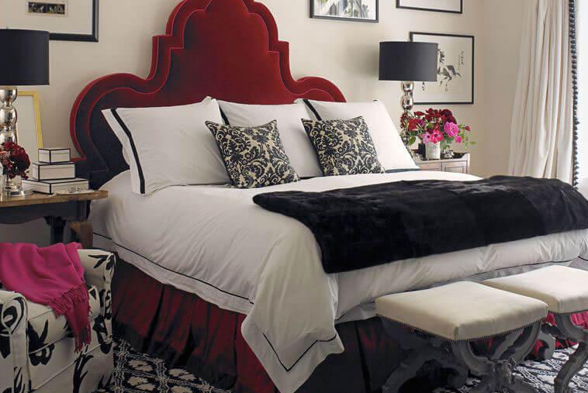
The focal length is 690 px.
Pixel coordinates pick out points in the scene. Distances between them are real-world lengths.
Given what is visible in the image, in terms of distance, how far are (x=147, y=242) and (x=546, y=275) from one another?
5.98 feet

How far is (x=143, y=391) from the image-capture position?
2.84m

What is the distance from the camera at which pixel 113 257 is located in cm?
282

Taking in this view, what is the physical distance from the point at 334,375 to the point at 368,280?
0.38 metres

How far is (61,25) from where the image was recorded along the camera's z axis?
4.02 m

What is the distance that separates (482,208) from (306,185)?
0.93 metres

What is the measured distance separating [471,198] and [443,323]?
87 centimetres

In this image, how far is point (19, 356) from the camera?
2.21 metres

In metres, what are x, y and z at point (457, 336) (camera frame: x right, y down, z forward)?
(0.54, 0.46, 2.29)

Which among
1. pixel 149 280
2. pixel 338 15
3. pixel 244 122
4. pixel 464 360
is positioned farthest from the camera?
pixel 338 15

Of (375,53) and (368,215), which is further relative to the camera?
(375,53)

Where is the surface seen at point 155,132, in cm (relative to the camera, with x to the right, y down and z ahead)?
(-74, -34, 368)

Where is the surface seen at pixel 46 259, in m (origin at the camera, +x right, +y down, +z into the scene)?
(-0.98, 0.25, 2.74)

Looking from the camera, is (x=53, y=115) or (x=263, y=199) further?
(x=53, y=115)

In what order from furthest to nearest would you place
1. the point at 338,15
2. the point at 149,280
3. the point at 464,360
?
the point at 338,15
the point at 149,280
the point at 464,360

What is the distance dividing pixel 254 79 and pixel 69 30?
123 cm

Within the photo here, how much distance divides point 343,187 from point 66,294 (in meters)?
1.46

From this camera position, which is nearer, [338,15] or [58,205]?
[58,205]

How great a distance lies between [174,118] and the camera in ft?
12.3

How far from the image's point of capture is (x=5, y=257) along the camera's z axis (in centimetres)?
271

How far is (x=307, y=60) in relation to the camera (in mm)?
5025

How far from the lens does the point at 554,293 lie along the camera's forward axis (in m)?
2.69

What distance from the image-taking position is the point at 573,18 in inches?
203
